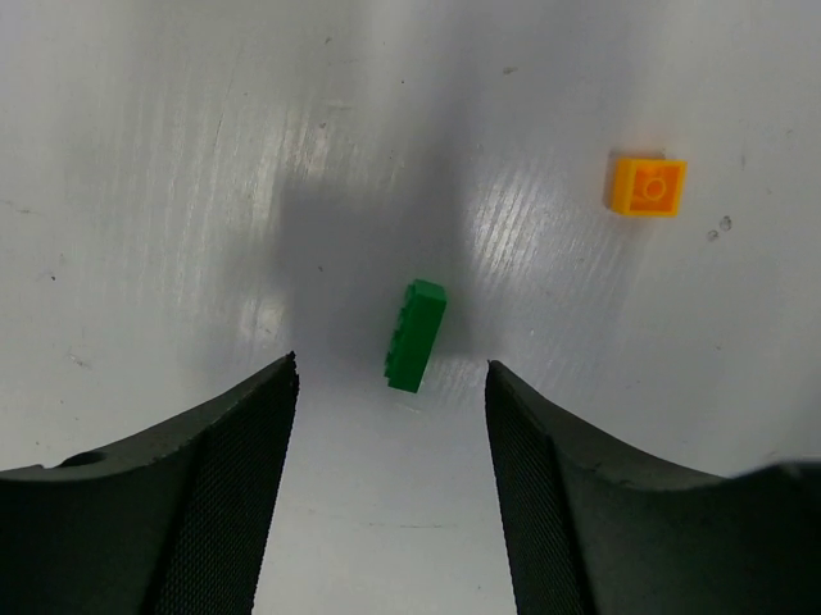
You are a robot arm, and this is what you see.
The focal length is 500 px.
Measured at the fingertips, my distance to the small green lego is 2 cm.
